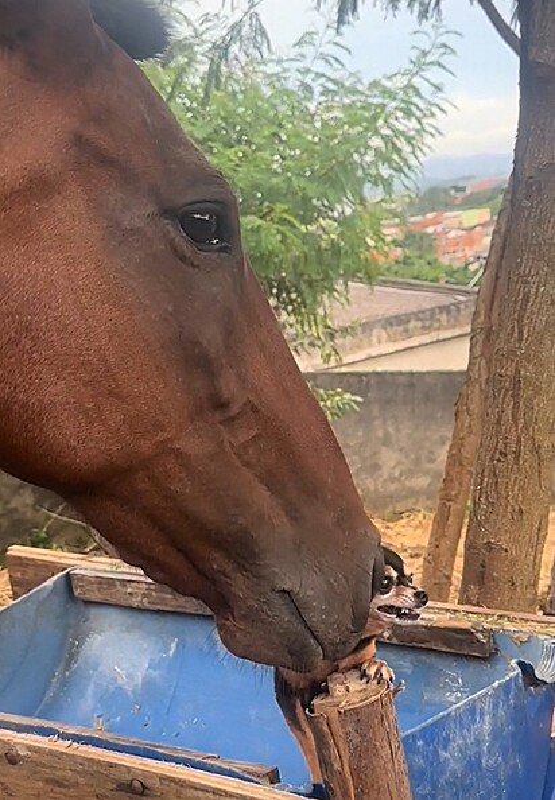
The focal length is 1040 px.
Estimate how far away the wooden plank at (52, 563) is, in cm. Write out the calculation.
Edges: (12, 596), (130, 567)
Real size ≈ 38.4 cm
Apparent size = √((130 − 12)² + (596 − 567)²) = 122 px
Distance from the camera = focal length × real size ÷ apparent size = 1040 × 38.4 ÷ 122 = 327.3 cm
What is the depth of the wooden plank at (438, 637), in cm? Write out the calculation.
Edges: (385, 632), (496, 649)
Real size ≈ 26.8 cm
Apparent size = √((496 − 385)² + (649 − 632)²) = 112 px
Distance from the camera = focal length × real size ÷ apparent size = 1040 × 26.8 ÷ 112 = 248.9 cm
